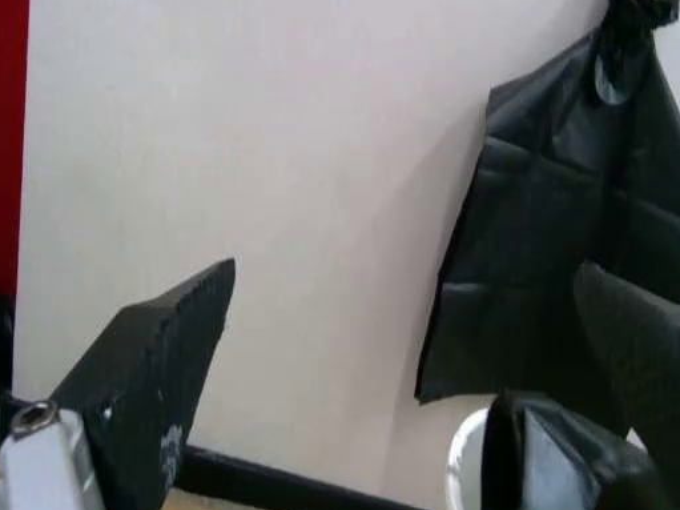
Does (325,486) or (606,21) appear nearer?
(606,21)

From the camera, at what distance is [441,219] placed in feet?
1.678

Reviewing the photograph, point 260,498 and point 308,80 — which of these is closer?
point 308,80

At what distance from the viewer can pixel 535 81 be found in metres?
0.437

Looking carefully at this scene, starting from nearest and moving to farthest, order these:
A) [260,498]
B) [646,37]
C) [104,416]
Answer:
1. [104,416]
2. [646,37]
3. [260,498]

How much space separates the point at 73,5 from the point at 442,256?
0.446 m

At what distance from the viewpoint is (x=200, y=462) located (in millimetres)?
575

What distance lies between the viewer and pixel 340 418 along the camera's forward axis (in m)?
0.567

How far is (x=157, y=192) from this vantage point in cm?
50.2

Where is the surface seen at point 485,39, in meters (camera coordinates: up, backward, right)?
(0.177, -0.467, 0.160)

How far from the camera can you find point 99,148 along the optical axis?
1.613ft

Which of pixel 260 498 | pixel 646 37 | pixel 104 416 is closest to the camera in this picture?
pixel 104 416

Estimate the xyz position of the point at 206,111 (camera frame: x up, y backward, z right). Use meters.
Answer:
(0.117, -0.483, -0.143)

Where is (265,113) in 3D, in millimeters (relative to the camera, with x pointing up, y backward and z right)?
(116, -484, -80)

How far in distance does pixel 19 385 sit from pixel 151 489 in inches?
23.54

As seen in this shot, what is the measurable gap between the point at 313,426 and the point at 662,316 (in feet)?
1.708

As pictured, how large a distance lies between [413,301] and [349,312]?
0.264ft

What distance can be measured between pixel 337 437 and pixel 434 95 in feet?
1.146

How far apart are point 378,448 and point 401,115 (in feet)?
1.084

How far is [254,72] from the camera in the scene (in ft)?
1.557

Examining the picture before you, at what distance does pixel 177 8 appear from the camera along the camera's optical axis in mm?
461

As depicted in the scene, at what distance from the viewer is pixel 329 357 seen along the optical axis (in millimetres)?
548

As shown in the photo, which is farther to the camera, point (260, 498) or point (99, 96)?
point (260, 498)
